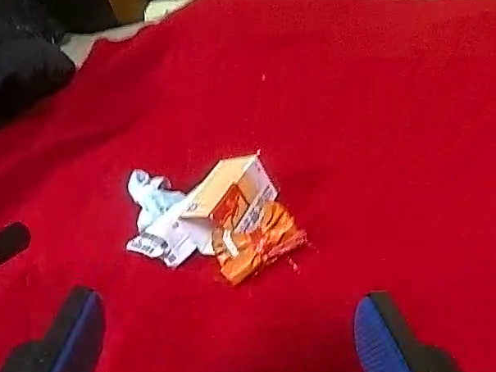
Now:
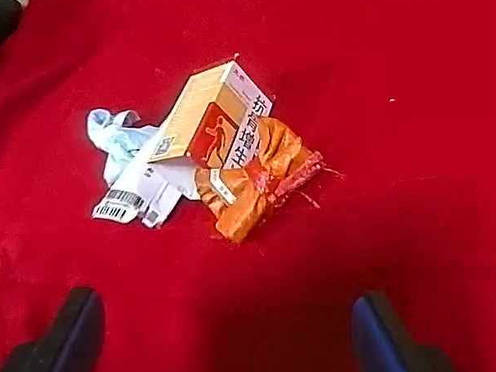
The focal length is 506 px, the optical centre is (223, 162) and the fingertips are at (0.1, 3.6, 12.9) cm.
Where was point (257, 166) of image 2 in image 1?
[259, 234]
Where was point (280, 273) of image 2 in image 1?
[265, 314]
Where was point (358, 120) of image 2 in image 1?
[341, 214]
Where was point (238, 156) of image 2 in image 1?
[246, 225]
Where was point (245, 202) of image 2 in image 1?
[245, 257]
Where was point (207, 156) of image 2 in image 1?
[224, 220]
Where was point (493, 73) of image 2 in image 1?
[444, 194]
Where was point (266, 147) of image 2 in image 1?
[268, 221]
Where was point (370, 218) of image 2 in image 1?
[333, 281]
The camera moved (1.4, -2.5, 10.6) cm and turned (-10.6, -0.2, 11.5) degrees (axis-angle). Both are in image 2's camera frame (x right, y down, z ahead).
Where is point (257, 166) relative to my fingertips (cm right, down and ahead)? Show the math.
Match in image 1: (259, 234)
Lens distortion: small
Corrected for the turn = (259, 234) rotated by (10.6, 0.2, -11.5) degrees = (265, 132)
Shift in y = 132 - 166 = -34 px
Pixels from centre = 132 - 162 = -30 px
Depth = (focal length * move down - pixels from centre * move ahead) / shift = (506 * (-2.5) - (-30) * 10.6) / (-34) = (-1265 - (-318)) / (-34) = -947 / (-34) = 27.9 cm
Right of the camera = (x - centre x) * depth / focal length = (257 - 223) * 27.9 / 506 = 1.9 cm
Down from the camera = (y - centre y) * depth / focal length = (166 - 162) * 27.9 / 506 = 0.2 cm
Offset = (right, down, depth) - fingertips = (1.9, 0.2, 27.9) - (0.1, 3.6, 12.9) = (1.8, -3.4, 15.0) cm
Between the fingers? no
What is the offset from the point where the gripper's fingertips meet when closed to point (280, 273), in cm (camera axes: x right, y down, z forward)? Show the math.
Match in image 1: (265, 314)
Lens distortion: small
Corrected for the turn = (265, 314) rotated by (10.6, 0.2, -11.5) degrees = (285, 206)
Shift in y = 206 - 273 = -67 px
Pixels from centre = 206 - 162 = 44 px
Depth = (focal length * move down - pixels from centre * move ahead) / shift = (506 * (-2.5) - 44 * 10.6) / (-67) = (-1265 - 466.4) / (-67) = -1731.4 / (-67) = 25.8 cm
Right of the camera ≈ 3.0 cm
Down from the camera ≈ 5.8 cm
Offset = (right, down, depth) - fingertips = (3.0, 5.8, 25.8) - (0.1, 3.6, 12.9) = (2.9, 2.2, 12.9) cm
Between the fingers? no
